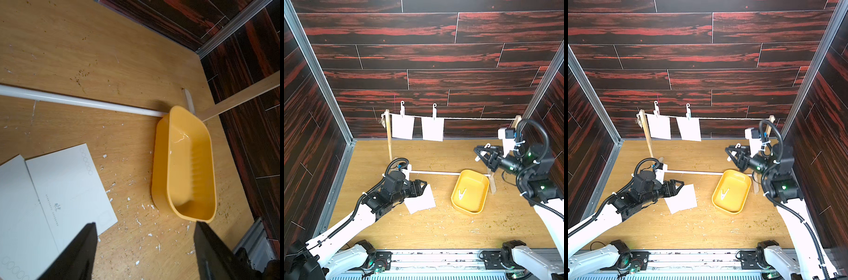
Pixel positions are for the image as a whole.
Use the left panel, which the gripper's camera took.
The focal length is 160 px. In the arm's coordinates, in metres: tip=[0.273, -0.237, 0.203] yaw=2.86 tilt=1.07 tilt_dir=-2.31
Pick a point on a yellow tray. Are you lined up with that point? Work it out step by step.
Yellow tray: pixel (184, 169)
Where the gripper would land if lowered vertically: (62, 224)
Offset right in the picture ≈ 0.281 m
Offset up in the picture ≈ 0.121 m
Picture right, in the arm's axes = (cos(yaw), sin(yaw)) = (cos(2.86), sin(2.86)) = (-0.961, 0.278)
Picture up, in the arm's axes = (-sin(yaw), cos(yaw)) = (-0.278, -0.961)
Move = offset right * picture right + offset up * picture up = 0.281 * (-0.961, 0.278) + 0.121 * (-0.278, -0.961) = (-0.304, -0.038) m
Goal = tip + move = (0.273, -0.237) + (-0.304, -0.038) = (-0.031, -0.275) m
Distance to move = sqrt((-0.304)^2 + (-0.038)^2) = 0.306 m
Lined up (within 0.02 m)? 0.306 >= 0.02, so no
